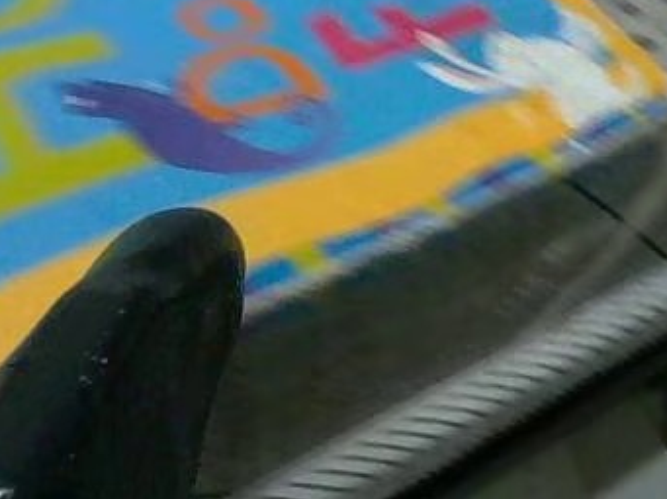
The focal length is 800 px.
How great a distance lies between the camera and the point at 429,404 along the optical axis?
0.653 feet

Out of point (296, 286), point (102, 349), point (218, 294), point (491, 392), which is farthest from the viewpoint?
point (491, 392)

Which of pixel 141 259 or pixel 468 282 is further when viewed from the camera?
pixel 468 282

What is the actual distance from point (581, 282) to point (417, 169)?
2.76 inches

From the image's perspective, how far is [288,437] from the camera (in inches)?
6.75

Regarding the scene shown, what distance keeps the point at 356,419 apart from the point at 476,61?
87 mm

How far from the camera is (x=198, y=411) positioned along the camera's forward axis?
0.090 metres

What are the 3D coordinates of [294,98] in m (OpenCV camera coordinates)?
(-0.008, -0.031, 0.163)

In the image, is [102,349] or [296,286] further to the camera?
[296,286]

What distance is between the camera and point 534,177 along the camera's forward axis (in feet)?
0.546

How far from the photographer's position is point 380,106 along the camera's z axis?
0.544ft

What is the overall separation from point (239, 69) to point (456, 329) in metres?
0.075

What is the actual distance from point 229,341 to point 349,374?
68 millimetres

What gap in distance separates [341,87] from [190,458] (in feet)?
0.320

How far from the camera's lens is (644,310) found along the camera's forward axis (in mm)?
226

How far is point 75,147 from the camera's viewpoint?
14.9 centimetres

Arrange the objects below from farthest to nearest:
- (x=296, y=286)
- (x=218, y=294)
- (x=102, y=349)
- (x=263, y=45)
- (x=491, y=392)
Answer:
(x=491, y=392)
(x=263, y=45)
(x=296, y=286)
(x=218, y=294)
(x=102, y=349)

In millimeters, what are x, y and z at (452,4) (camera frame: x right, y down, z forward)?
(29, -60, 189)

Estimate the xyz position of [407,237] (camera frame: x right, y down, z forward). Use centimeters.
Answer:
(1.4, -0.2, 15.2)

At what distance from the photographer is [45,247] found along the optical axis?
0.450ft

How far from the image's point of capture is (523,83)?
0.584 feet

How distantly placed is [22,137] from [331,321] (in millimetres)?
64

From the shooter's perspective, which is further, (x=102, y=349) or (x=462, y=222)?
(x=462, y=222)
